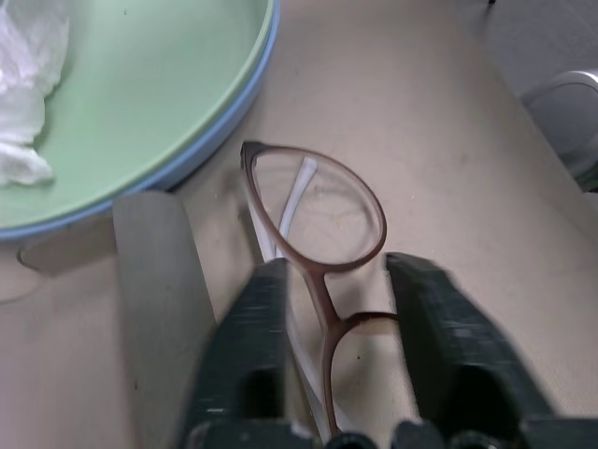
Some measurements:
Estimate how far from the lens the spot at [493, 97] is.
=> 14.4 cm from the camera.
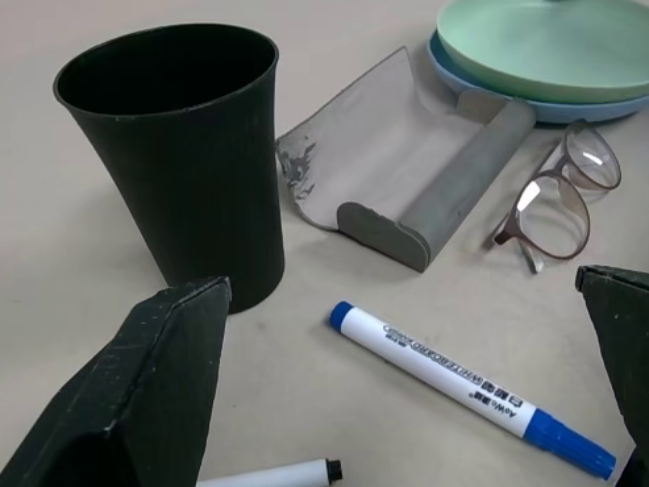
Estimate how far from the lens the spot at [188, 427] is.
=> 7.8 cm from the camera.
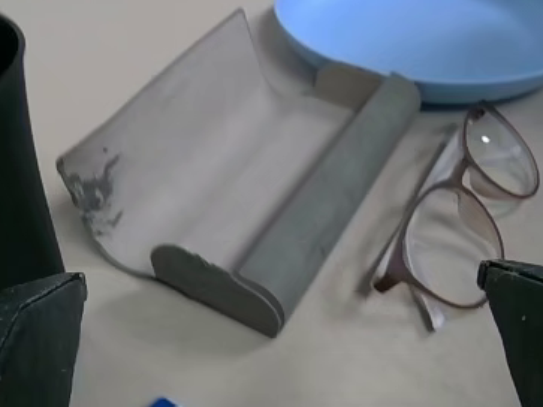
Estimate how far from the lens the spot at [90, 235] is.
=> 24.2 cm from the camera.
